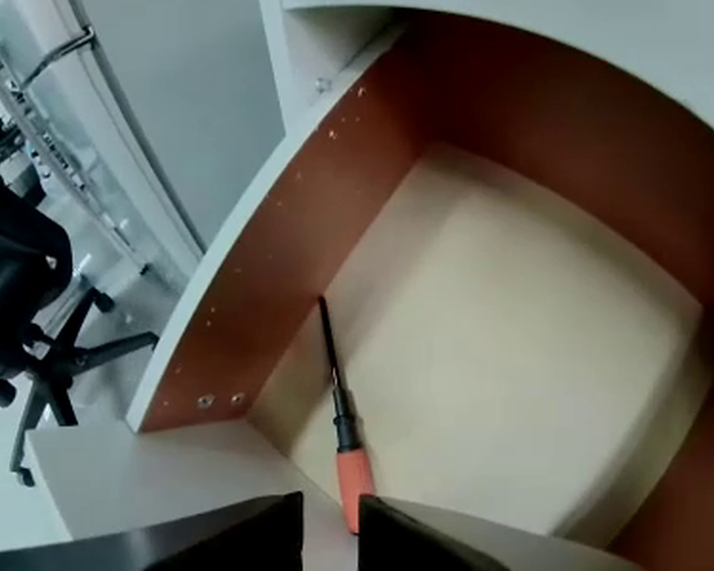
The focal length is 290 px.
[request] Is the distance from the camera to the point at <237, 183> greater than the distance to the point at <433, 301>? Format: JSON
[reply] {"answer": true}
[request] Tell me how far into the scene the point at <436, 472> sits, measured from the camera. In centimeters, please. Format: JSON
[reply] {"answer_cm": 13.6}
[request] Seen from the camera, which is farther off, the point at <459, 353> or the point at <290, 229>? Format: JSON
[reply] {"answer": "point at <459, 353>"}
